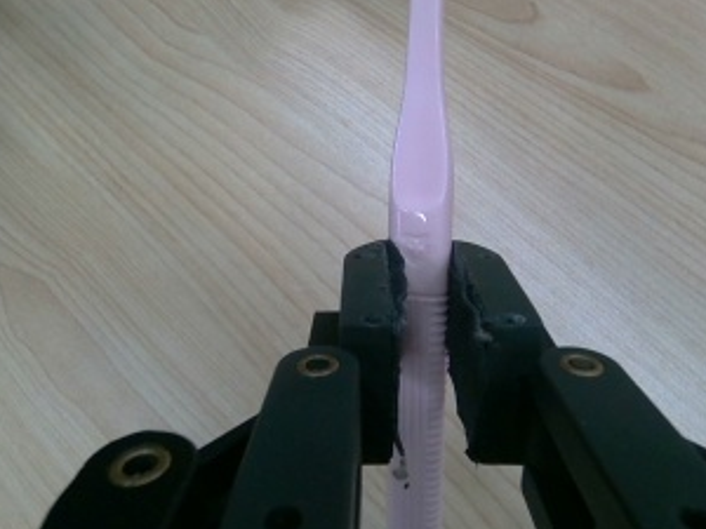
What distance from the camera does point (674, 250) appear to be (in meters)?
0.17

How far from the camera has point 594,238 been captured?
0.582 feet

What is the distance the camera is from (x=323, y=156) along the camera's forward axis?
0.659ft

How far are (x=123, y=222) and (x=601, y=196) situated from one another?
0.18 m

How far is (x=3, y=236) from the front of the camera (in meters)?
0.22

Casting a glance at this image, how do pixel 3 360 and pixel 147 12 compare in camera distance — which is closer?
pixel 3 360

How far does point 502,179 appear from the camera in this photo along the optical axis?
0.614 ft

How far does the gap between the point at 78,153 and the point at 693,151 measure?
0.797ft

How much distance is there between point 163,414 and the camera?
19.1 centimetres

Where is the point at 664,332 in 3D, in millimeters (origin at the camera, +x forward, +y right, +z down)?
(167, 105, 23)

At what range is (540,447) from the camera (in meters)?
0.07

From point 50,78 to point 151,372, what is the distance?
0.14 meters

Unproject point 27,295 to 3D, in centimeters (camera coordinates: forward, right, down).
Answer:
(21.1, -13.1, 1.2)

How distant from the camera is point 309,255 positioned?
19.4 centimetres

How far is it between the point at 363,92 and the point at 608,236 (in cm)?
10.8

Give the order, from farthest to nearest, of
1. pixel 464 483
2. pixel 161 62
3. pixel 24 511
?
pixel 161 62, pixel 24 511, pixel 464 483

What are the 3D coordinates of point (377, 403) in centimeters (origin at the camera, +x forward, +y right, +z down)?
(7.7, 0.4, 2.1)

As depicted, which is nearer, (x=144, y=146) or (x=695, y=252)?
(x=695, y=252)

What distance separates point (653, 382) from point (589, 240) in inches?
2.03

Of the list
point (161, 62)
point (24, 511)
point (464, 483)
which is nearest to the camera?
point (464, 483)

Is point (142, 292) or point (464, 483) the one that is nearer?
point (464, 483)

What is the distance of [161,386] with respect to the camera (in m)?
0.19

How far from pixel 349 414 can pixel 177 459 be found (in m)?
0.02
